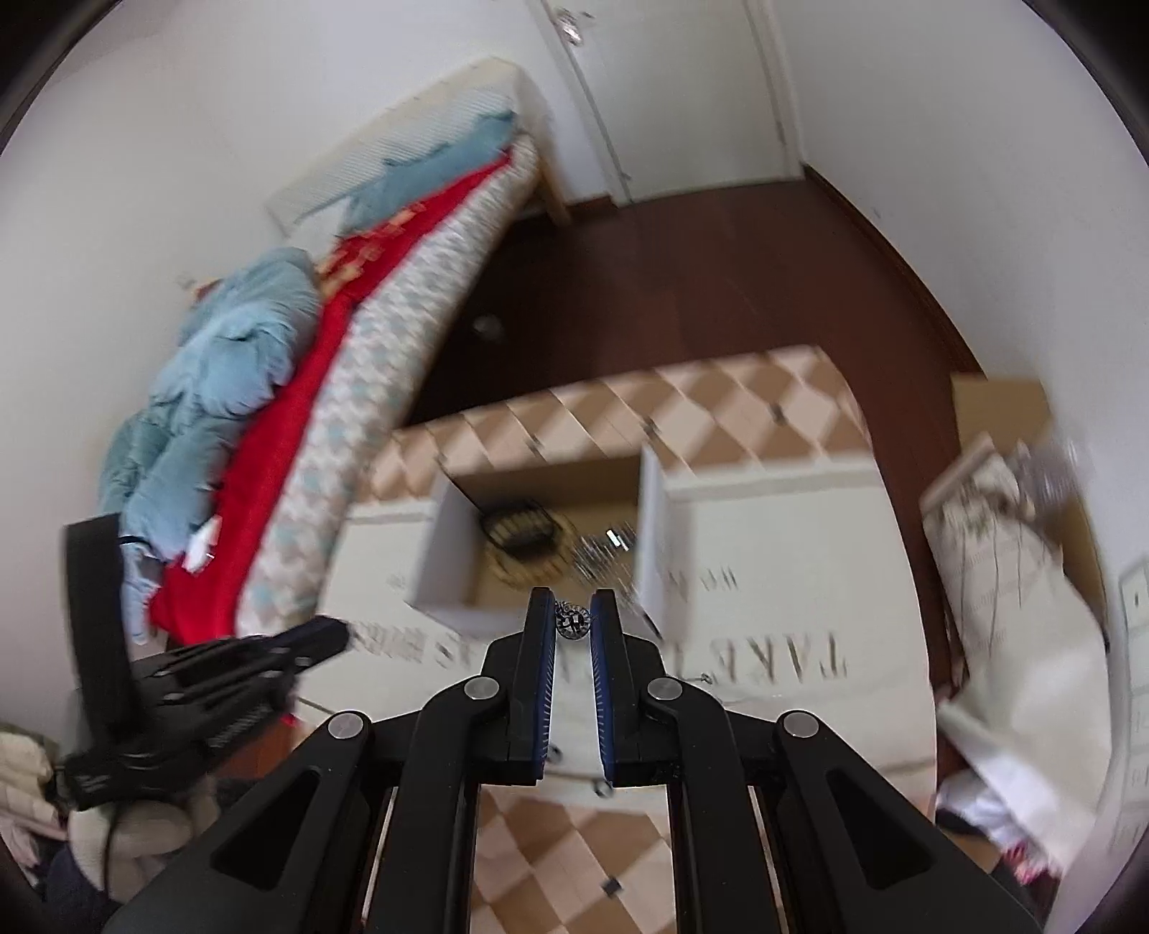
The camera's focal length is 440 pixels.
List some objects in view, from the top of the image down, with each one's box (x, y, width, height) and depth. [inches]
1. bed: [152, 59, 417, 583]; 19.8 in
2. red blanket: [150, 156, 359, 488]; 18.0 in
3. white cardboard box: [407, 448, 262, 191]; 14.3 in

